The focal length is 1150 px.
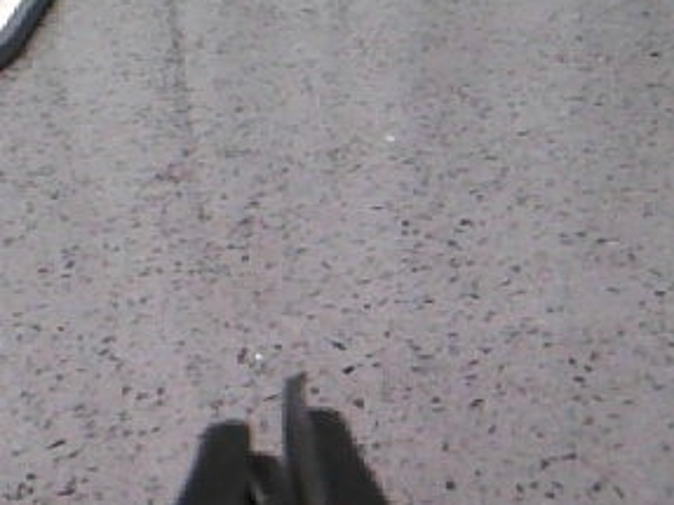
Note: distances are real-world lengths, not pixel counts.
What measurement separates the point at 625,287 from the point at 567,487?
69mm

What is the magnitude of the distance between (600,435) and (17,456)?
11.4cm

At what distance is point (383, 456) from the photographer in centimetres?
22.7

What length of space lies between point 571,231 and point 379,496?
0.678ft

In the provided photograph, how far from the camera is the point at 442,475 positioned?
0.22m

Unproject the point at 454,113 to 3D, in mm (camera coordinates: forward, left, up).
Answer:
(353, -36, 42)

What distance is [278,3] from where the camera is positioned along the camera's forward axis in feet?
1.46

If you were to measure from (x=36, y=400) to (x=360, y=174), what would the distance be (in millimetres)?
119

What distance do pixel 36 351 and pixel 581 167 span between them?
6.12 inches

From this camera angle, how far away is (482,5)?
1.417ft

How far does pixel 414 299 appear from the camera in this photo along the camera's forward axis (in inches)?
10.66

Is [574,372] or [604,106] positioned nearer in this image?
[574,372]

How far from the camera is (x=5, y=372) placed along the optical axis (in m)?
0.25

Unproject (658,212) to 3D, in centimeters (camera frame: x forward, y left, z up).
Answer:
(30.1, -8.1, 1.0)

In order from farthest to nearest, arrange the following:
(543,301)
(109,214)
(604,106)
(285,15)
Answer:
(285,15) > (604,106) > (109,214) > (543,301)

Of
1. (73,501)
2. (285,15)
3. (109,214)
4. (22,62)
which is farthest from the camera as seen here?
(285,15)

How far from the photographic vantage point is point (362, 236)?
11.64 inches

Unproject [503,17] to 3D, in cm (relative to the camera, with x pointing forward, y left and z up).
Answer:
(41.9, -6.0, 8.5)

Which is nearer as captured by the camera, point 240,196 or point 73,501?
point 73,501

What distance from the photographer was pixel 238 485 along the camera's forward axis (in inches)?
3.86

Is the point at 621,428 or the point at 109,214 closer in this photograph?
the point at 621,428

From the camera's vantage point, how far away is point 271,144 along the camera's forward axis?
341 millimetres

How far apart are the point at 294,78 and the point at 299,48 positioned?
0.03 meters
